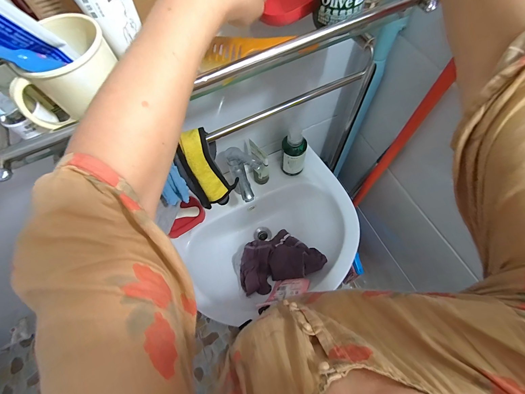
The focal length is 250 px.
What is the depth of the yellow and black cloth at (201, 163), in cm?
46.6
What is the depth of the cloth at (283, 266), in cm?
74.9
